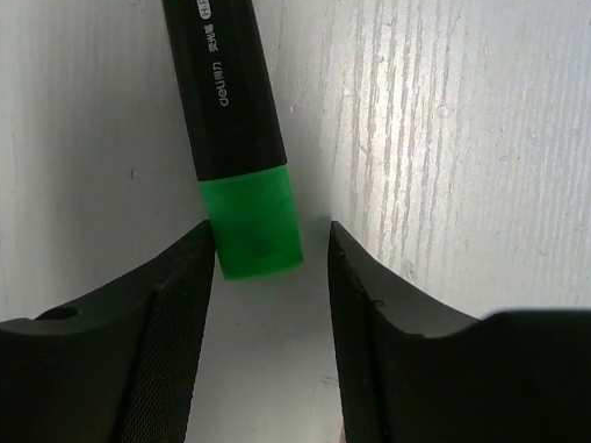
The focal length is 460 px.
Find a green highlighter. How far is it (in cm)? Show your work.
Position in the image: (238, 154)
Edge pixels: (182, 105), (270, 86)
Size in the image = √((270 - 182)² + (105 - 86)²) = 90 px
Physical size ≈ 2.5 cm
Depth = focal length × physical size / size in the image = 460 × 2.5 / 90 = 12.8 cm
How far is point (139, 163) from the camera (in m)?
0.14
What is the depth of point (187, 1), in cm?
12.2
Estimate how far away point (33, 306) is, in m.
0.15
